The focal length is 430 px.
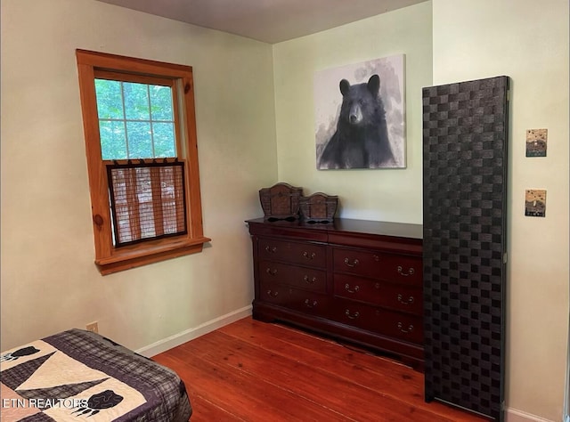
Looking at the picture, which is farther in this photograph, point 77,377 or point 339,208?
point 339,208

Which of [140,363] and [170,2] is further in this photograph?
[170,2]

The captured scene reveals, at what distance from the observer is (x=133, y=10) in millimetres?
2842

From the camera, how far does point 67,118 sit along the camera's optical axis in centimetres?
256

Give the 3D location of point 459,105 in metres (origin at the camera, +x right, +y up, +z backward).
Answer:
(0.86, 0.52, -2.11)

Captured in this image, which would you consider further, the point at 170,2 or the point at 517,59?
the point at 170,2

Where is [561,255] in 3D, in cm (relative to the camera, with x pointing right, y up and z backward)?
(127, -20, -197)

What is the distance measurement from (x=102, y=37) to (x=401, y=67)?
2.02 m

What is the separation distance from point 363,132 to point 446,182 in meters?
1.24

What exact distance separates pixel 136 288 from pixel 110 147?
3.23 ft

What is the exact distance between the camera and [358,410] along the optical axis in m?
2.35

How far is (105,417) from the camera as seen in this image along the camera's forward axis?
1.58 meters

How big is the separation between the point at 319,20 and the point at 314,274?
6.30 feet

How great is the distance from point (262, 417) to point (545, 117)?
207 cm

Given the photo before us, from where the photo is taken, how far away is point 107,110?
2795 millimetres

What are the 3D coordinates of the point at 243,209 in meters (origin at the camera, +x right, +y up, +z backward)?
(-0.36, 0.01, -3.73)

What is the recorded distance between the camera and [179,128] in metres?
3.21

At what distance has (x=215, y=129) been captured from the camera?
3.43 meters

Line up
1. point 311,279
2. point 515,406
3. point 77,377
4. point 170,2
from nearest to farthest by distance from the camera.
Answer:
point 77,377
point 515,406
point 170,2
point 311,279

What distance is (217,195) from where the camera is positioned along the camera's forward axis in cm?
349

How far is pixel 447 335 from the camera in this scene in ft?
7.50

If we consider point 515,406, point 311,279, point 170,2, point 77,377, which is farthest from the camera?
point 311,279

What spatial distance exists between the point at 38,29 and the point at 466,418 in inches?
124
